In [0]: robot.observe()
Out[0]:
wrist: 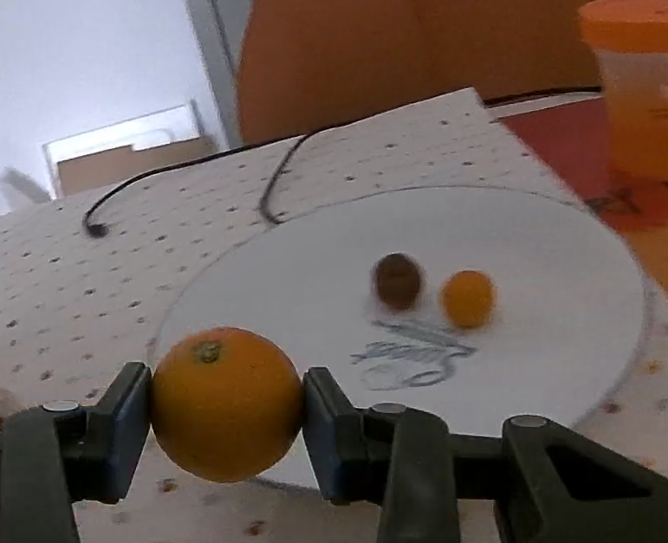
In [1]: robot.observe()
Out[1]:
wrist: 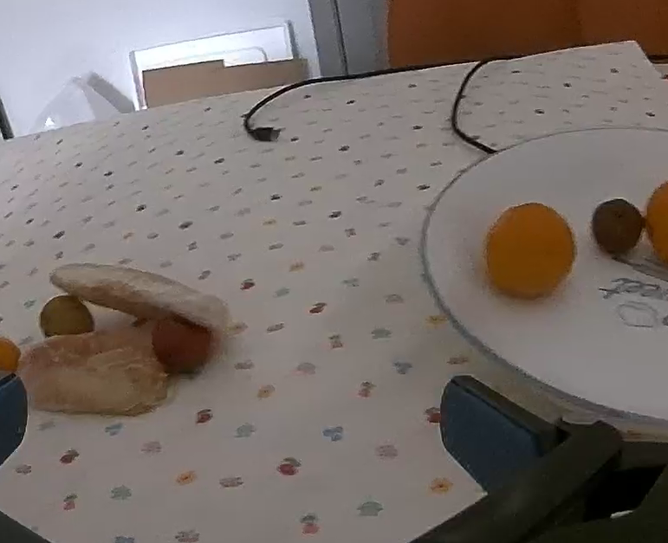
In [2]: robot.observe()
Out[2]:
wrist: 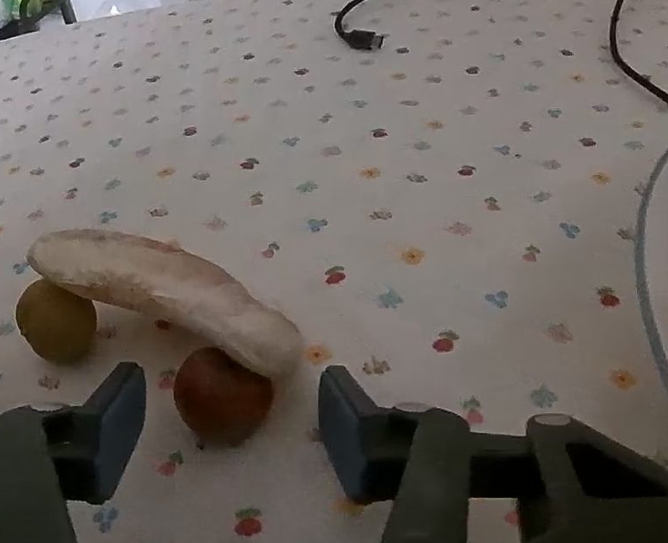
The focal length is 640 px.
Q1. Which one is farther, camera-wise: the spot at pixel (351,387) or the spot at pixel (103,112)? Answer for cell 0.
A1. spot at pixel (103,112)

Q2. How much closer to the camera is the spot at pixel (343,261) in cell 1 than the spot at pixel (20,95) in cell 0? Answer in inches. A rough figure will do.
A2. 52

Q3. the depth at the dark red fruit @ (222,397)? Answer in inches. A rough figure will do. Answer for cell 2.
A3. 6

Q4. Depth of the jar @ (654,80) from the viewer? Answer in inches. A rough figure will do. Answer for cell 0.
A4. 14

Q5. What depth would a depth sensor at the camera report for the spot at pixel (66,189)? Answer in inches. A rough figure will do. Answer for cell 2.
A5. 11

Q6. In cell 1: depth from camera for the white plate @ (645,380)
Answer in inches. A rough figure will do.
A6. 9

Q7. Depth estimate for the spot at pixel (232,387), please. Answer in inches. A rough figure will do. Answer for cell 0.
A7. 5

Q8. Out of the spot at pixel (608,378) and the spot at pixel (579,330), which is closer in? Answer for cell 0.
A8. spot at pixel (608,378)

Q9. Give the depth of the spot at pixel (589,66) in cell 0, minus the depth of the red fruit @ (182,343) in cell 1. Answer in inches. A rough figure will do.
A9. 17

